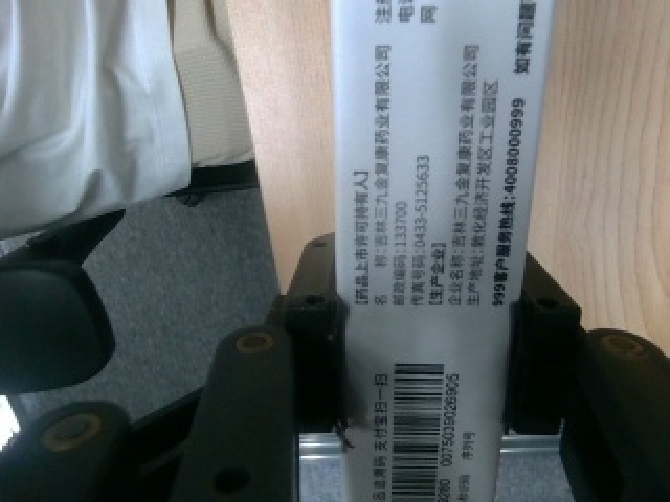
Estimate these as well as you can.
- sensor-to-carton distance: 6.9 cm.
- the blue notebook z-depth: Blue notebook not found.
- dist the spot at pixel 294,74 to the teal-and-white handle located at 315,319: Not in frame.
